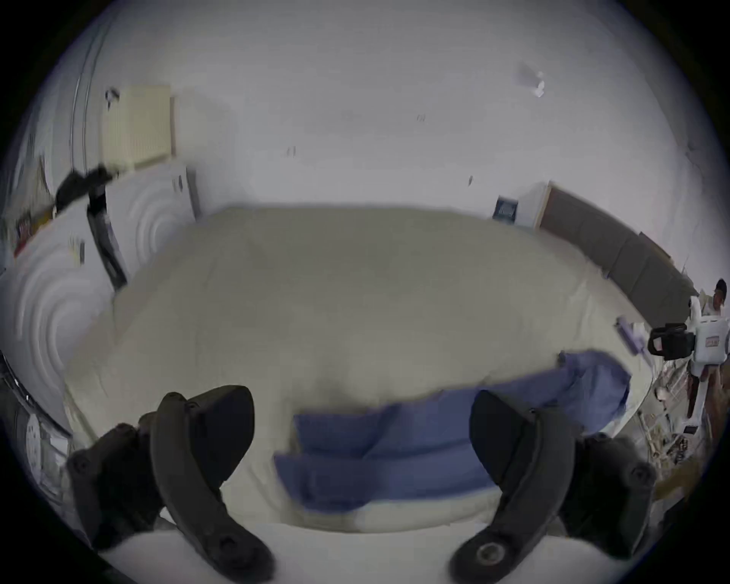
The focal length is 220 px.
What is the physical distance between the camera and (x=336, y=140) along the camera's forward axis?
2.909 ft

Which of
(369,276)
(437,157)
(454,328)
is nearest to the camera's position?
(454,328)

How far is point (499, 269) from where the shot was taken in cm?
57.3

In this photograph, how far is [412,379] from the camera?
0.300 m

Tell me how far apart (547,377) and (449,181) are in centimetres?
107.8

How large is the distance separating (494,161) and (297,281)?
4.073 ft

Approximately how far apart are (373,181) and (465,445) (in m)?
1.126

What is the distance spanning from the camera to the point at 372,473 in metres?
0.195

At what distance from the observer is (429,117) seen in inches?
32.11

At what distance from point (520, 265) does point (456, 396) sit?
22.47 inches

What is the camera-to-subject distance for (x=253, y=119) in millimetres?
766

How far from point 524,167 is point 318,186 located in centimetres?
124.8

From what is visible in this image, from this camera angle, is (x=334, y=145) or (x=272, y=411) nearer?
(x=272, y=411)

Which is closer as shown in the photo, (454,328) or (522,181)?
(454,328)

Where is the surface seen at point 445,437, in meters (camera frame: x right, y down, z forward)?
(0.105, 0.190, 0.231)

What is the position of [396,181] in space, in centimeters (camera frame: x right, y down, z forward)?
(16.4, -58.6, 102.5)

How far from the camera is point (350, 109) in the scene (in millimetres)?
791

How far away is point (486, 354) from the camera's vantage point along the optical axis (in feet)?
1.101

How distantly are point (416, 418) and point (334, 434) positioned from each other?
108 millimetres

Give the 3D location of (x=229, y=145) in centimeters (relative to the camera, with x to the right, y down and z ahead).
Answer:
(-73.1, -79.4, 82.6)

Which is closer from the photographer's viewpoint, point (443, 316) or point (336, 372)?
point (336, 372)

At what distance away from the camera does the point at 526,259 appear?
653mm

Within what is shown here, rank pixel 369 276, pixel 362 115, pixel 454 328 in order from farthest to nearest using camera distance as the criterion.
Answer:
pixel 362 115 → pixel 369 276 → pixel 454 328
